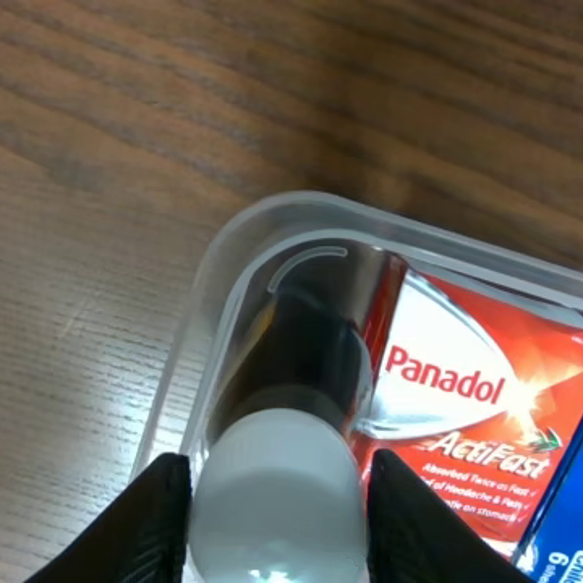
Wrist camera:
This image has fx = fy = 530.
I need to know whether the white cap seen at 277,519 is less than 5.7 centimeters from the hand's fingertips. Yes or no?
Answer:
yes
